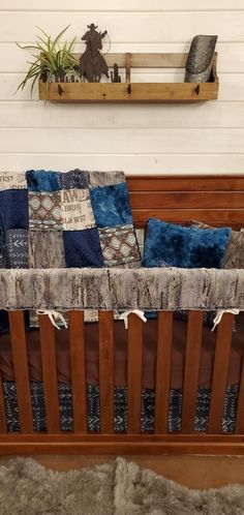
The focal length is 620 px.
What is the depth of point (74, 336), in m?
2.086
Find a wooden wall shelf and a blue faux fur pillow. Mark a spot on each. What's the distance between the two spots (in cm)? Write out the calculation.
Wooden wall shelf: at (136, 88), depth ~ 252.0 cm
Blue faux fur pillow: at (184, 251), depth ~ 255.5 cm
Difference in the image plane ~ 69.7 cm
Depth difference = 255.5 - 252.0 = 3.5 cm
Distance = sqrt(difference in the image plane**2 + depth difference**2) = sqrt(69.7**2 + 3.5**2) = 69.8 cm
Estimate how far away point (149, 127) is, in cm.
272.1
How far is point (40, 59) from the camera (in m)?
2.531
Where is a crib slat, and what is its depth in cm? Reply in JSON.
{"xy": [191, 370], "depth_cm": 213.4}
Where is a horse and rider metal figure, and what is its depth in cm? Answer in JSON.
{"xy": [93, 55], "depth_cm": 251.7}
